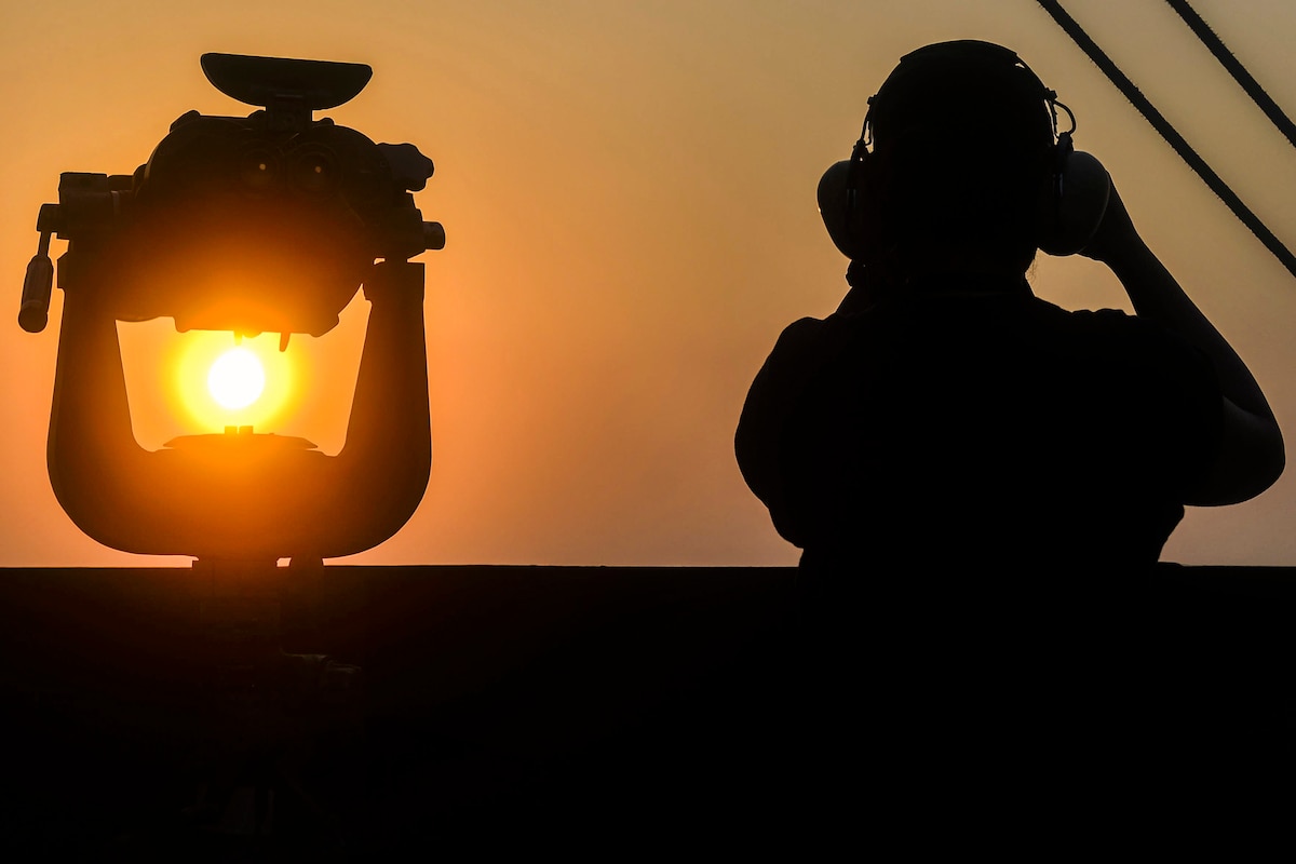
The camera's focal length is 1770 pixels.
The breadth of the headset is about 0.7 ft.
